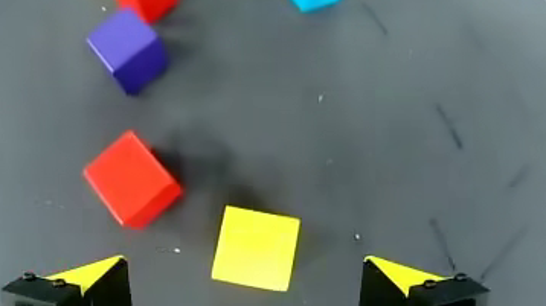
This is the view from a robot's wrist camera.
[request] To set a block down between the yellow cube @ [255, 247] and the purple cube @ [127, 44] in the image, which side of the yellow cube @ [255, 247] should it go on, right or left?
[reply] Left
[request] For an observer opposite the camera and looking at it, does the purple cube @ [127, 44] appear to the right of the yellow cube @ [255, 247]?
[reply] Yes
